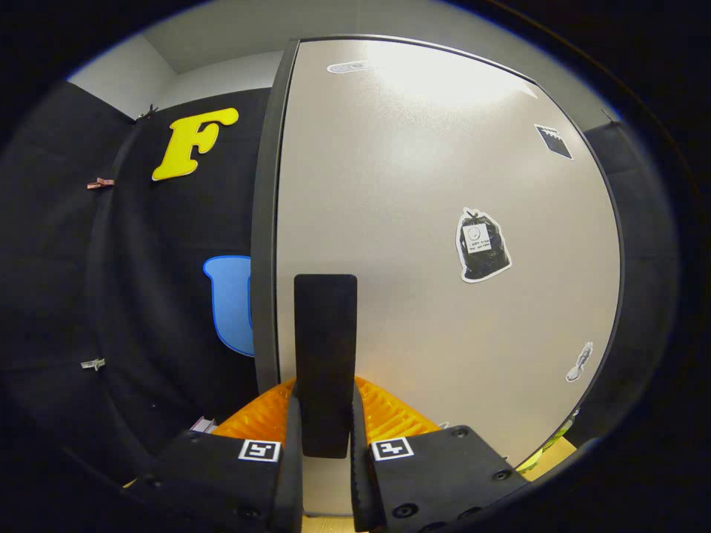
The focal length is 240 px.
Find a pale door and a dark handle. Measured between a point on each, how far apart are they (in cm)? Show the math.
Pale door: at (439, 245), depth: about 14.0 cm
Dark handle: at (326, 354), depth: about 11.1 cm
Offset in the image plane: about 9.7 cm
Depth offset = 14.0 - 11.1 = 2.9 cm
Distance = sqrt(offset in the image plane^2 + depth offset^2) = sqrt(9.7^2 + 2.9^2) = 10.1 cm
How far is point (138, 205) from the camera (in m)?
0.549
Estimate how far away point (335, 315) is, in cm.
11.0
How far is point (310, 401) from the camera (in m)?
0.110
